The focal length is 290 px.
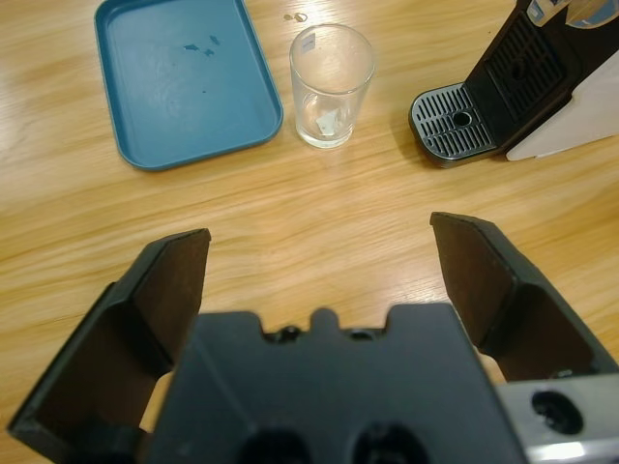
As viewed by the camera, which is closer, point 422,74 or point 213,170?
point 213,170

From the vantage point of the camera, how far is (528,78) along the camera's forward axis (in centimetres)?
24.1

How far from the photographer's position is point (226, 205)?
11.41 inches

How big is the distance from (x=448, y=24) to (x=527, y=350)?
439 millimetres

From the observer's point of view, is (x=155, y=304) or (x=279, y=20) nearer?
(x=155, y=304)

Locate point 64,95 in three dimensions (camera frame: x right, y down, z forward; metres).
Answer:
(-0.274, -0.169, 0.305)

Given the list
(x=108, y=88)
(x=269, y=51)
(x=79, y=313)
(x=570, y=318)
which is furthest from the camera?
(x=269, y=51)

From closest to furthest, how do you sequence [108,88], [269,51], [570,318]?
[570,318]
[108,88]
[269,51]

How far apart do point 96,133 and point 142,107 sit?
55mm

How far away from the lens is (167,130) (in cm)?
30.1

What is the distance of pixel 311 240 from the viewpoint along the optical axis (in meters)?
0.288

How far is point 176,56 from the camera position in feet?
1.055

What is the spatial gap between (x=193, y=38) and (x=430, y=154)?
299mm

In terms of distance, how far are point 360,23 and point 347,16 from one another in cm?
1.8

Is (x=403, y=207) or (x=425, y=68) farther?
(x=425, y=68)

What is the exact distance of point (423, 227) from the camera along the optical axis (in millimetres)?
298

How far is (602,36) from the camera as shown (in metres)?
0.174

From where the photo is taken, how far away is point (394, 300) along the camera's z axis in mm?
280

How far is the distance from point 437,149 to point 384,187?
0.207ft

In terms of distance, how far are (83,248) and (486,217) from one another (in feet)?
1.328

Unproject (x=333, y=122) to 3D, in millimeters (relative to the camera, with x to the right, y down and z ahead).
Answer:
(16, -120, 269)

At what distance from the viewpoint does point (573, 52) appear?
0.197 meters

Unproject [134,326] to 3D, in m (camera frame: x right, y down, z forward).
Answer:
(-0.047, 0.020, 0.075)
